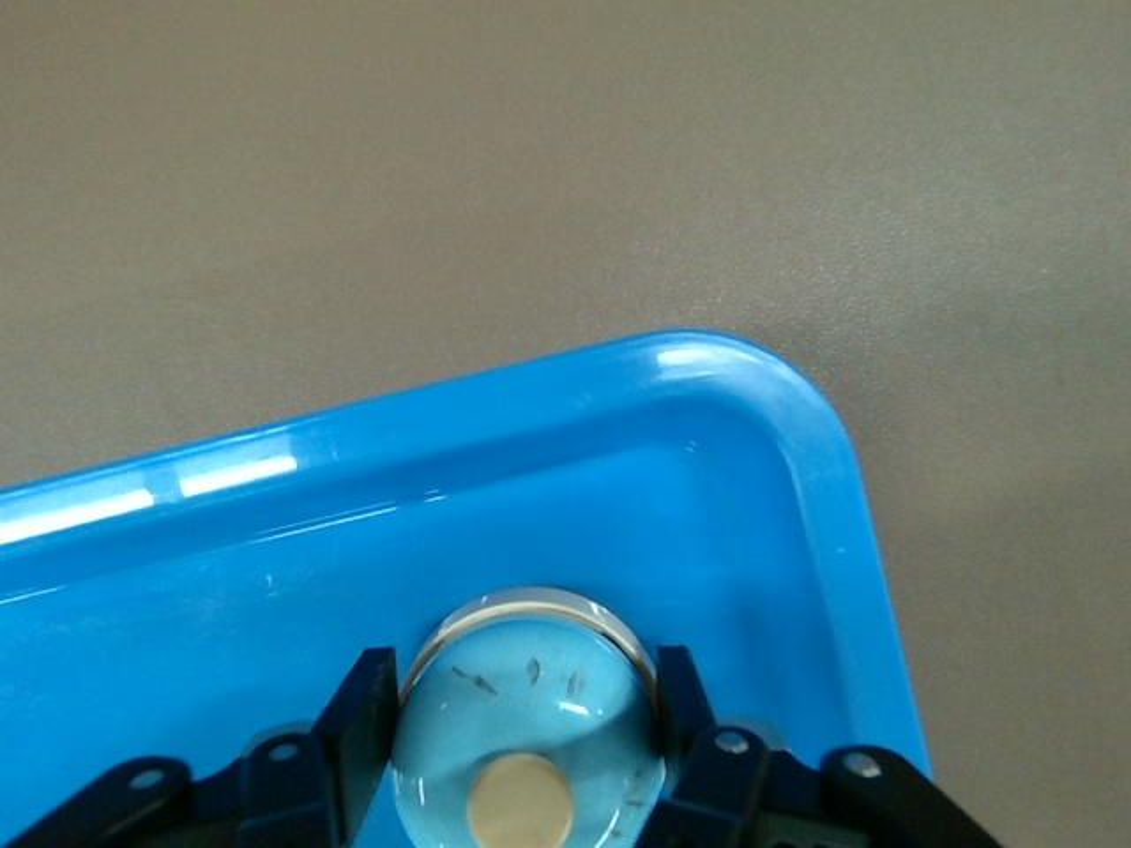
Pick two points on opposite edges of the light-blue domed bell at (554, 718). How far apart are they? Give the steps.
Physical size ≈ 5.2 cm
Edges: (402, 718), (654, 718)
Size in pixels = 654 - 402 = 252 px
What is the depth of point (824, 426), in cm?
13.9
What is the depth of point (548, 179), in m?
0.172
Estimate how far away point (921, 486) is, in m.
0.169
